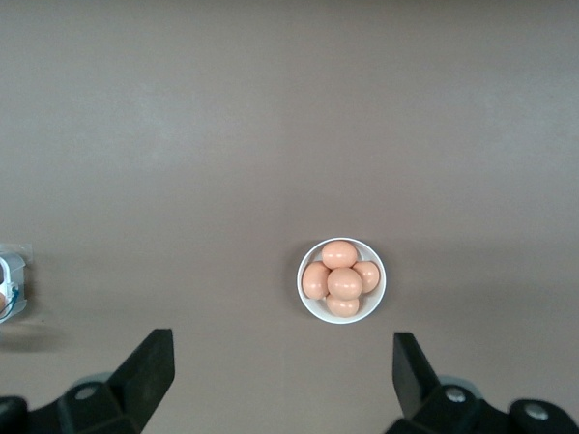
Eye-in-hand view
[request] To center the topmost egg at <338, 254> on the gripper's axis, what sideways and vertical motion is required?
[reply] Aligning the claw with the topmost egg at <338, 254> in the gripper frame takes 5.0 centimeters right and 4.7 centimeters down.
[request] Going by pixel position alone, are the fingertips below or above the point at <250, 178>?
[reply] The fingertips appear below the point at <250, 178> in the image.
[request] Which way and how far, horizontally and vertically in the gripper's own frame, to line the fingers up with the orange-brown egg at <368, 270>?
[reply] Move the gripper 9.1 centimeters right and 6.9 centimeters down.
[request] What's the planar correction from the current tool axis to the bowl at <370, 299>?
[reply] To center the bowl at <370, 299> on the tool axis, the gripper moves 9.6 centimeters right and 11.4 centimeters down.
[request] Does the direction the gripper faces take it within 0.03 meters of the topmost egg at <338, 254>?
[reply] no
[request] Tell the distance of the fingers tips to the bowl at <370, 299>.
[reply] approx 37.6 centimeters
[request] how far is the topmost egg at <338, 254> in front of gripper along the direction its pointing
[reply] 33.1 centimeters along the approach axis.
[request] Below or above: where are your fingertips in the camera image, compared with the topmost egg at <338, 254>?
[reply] The fingertips appear below the topmost egg at <338, 254> in the camera image.
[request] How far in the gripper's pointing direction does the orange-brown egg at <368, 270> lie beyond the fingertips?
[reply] About 33.4 centimeters along the axis.
